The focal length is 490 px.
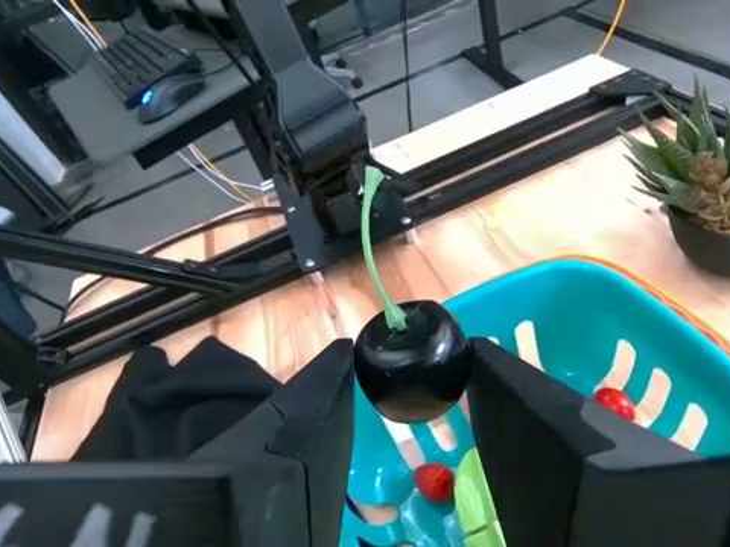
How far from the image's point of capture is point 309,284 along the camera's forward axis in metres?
0.509

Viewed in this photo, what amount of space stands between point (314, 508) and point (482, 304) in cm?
25.6

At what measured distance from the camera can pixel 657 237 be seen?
0.420 m

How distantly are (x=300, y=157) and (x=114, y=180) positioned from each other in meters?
3.172

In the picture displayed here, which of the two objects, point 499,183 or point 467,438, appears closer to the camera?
point 467,438

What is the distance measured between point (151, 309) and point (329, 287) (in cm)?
20.4

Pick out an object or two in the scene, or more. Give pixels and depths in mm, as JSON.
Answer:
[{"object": "dark cherry", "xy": [409, 362], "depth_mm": 94}, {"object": "basket", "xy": [665, 328], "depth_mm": 272}, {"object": "frame rail", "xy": [495, 154], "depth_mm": 565}]

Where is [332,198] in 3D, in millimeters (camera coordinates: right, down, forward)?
(-32, -73, 484)

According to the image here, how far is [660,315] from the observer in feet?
0.888

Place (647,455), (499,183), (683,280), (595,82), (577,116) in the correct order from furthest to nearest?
(595,82)
(577,116)
(499,183)
(683,280)
(647,455)

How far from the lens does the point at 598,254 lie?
42.6 centimetres

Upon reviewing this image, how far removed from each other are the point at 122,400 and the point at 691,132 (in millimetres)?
465

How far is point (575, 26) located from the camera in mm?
2753

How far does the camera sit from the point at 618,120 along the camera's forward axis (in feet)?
1.737

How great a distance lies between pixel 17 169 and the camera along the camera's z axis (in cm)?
260.9

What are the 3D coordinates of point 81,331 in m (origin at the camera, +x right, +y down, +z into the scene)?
(-0.308, 0.064, 0.537)

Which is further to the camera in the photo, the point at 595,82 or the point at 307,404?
the point at 595,82

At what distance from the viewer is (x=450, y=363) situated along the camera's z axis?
9.5 cm
